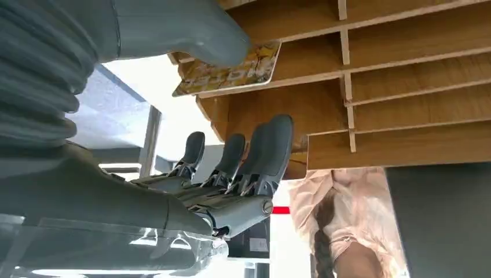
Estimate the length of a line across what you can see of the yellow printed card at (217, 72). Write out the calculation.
Actual span ≈ 5.5 cm
Opposite edges: (181, 81), (276, 60)
Span in the image = √((276 - 181)² + (81 - 60)²) = 97 px
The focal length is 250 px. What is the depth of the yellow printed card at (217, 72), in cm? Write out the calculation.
Depth = focal length × actual span / span in the image = 250 × 5.5 / 97 = 14.2 cm
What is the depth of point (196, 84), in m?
0.135
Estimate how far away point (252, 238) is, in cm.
103.7
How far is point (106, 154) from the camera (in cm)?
283.3
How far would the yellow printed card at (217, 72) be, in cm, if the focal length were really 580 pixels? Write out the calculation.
Depth = focal length × actual span / span in the image = 580 × 5.5 / 97 = 32.9 cm
